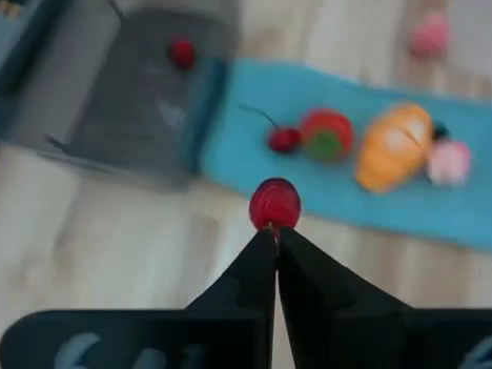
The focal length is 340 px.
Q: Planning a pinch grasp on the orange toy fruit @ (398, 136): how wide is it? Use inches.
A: Approximately 2 in.
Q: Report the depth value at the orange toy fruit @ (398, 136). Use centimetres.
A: The camera is 23 cm from the orange toy fruit @ (398, 136).
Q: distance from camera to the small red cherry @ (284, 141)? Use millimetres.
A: The depth is 255 mm.
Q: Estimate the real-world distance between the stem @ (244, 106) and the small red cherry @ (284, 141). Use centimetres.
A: Approximately 4 cm.
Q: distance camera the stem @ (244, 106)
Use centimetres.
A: Roughly 26 cm.
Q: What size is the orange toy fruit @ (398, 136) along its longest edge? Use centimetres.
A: It measures roughly 6 cm.
